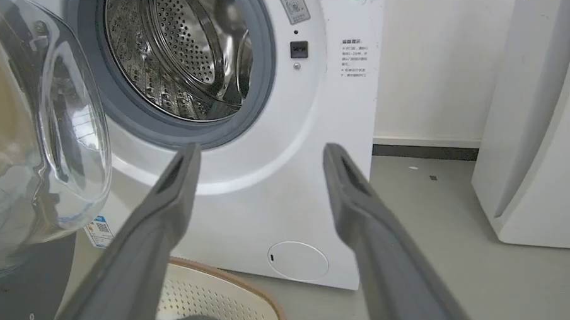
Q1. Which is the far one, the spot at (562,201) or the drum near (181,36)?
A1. The more distant is the drum near (181,36).

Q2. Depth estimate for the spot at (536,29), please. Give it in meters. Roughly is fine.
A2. About 0.54 meters.

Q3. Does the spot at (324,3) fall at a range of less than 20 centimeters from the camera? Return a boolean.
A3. false

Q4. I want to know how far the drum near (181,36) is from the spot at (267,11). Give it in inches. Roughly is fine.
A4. About 19 inches apart.

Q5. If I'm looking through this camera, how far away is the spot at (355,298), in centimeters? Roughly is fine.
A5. 63 centimeters.

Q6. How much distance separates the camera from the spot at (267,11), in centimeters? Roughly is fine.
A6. About 38 centimeters.

